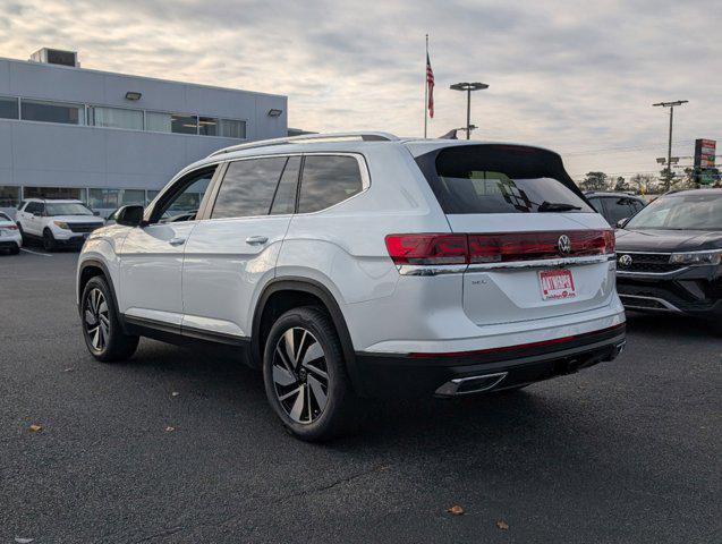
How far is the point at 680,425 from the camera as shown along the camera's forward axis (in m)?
4.66

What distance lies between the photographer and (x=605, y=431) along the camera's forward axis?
455 cm

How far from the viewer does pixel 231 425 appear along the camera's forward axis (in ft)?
15.2

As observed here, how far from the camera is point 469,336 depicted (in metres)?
3.63

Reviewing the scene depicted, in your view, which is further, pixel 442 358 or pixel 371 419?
pixel 371 419

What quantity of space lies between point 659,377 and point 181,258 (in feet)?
13.3

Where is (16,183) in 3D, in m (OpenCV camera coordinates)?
(-13.43, -3.47, 27.41)

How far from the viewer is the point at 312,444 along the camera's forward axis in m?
4.27

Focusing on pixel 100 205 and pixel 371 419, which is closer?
pixel 371 419

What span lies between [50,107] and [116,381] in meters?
26.0

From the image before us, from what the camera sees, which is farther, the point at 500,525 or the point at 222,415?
the point at 222,415

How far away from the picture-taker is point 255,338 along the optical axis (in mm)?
4613

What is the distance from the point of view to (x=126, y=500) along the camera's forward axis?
3479 mm

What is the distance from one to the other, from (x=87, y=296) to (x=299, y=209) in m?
3.10

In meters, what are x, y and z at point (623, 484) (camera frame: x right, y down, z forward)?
(1.39, 1.12, 3.71)

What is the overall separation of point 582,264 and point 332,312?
5.07ft

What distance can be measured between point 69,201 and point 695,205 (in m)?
20.3

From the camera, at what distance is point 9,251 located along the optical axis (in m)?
21.5

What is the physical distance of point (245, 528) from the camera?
3197 millimetres

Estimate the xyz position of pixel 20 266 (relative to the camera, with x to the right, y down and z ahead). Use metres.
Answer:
(-8.21, -0.12, 16.97)

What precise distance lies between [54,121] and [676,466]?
95.6ft

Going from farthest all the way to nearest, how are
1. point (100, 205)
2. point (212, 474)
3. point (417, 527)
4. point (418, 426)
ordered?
point (100, 205)
point (418, 426)
point (212, 474)
point (417, 527)

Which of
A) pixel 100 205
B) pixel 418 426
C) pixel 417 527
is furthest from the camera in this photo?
pixel 100 205
